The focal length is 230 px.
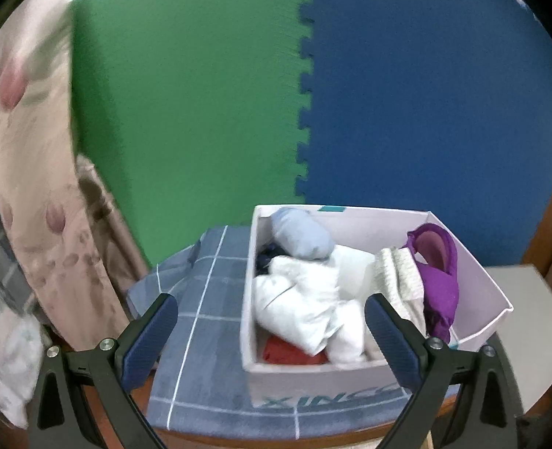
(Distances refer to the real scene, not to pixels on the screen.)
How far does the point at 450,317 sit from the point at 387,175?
34.8 cm

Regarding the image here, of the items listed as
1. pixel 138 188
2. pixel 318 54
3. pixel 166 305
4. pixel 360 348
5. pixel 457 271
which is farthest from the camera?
pixel 138 188

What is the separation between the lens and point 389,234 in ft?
1.085

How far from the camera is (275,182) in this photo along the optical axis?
48.9 centimetres

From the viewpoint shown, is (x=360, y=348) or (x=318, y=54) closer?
(x=360, y=348)

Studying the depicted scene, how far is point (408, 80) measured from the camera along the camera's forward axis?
325 mm

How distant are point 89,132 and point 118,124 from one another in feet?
0.417

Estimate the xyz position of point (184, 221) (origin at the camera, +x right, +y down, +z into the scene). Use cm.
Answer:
(-23.3, -0.8, 54.8)

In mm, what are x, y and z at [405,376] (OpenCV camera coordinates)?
(49, 56, 60)

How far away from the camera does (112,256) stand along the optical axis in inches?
21.46

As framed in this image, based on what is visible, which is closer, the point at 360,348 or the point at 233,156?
the point at 360,348

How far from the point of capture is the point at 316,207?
1.016 feet

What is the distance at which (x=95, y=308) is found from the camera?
16.49 inches

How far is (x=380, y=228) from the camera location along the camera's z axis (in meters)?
0.325

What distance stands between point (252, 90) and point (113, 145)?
1.309ft

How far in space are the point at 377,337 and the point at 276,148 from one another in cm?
42.1

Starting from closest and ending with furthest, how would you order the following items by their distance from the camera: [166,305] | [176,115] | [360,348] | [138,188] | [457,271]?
[166,305]
[360,348]
[457,271]
[176,115]
[138,188]

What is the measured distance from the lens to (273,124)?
16.73 inches

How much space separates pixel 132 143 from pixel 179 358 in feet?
1.657

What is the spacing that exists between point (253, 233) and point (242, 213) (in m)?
0.290

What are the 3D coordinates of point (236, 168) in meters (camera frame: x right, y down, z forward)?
(-0.087, -0.122, 0.478)

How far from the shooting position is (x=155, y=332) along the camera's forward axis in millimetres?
78

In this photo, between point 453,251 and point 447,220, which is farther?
point 447,220
